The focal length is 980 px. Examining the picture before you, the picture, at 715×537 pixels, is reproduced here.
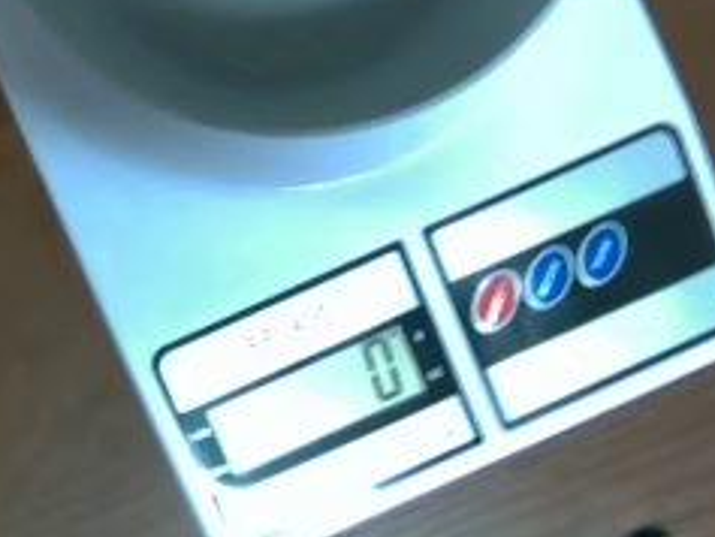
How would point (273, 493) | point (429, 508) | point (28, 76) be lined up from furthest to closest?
point (429, 508), point (273, 493), point (28, 76)

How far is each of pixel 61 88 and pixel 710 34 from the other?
0.174 m

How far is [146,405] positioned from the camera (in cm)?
23.5

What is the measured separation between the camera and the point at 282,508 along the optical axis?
0.802 feet

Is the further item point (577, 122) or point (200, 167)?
point (577, 122)

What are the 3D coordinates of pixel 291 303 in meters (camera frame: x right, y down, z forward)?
(-0.017, 0.008, 0.241)

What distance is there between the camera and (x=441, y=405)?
252mm

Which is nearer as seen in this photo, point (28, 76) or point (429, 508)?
point (28, 76)

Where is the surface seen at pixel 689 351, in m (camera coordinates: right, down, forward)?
(0.082, 0.021, 0.265)

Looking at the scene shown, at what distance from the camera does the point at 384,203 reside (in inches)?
9.62

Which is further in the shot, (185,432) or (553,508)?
(553,508)

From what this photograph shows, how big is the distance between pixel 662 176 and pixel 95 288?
14.3 centimetres

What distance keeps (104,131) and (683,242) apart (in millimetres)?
146

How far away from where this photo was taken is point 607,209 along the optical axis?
0.841 feet

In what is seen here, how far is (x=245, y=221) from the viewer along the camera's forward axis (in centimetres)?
23.8

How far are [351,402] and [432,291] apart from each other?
3.4cm

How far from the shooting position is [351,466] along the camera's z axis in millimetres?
248

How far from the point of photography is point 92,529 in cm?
25.2

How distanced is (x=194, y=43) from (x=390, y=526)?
0.446 feet

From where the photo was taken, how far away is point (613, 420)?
0.907 feet

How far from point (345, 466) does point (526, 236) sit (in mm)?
72

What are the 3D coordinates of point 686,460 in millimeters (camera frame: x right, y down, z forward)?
(85, 51, 280)

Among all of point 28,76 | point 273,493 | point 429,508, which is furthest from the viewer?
point 429,508
